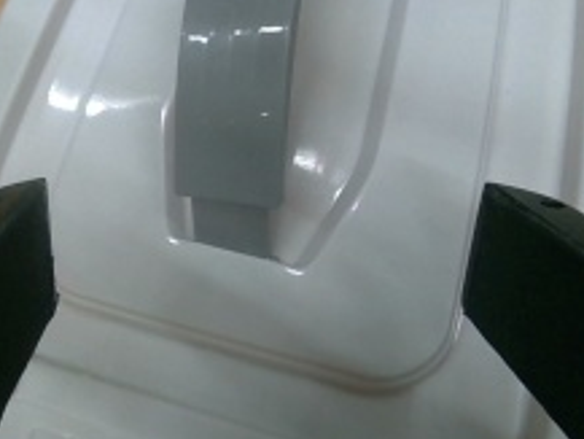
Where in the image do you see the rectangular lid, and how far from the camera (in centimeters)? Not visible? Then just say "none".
329,203, 14.0 cm
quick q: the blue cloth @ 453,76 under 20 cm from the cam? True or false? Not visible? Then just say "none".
none
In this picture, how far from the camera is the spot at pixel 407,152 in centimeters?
14.4
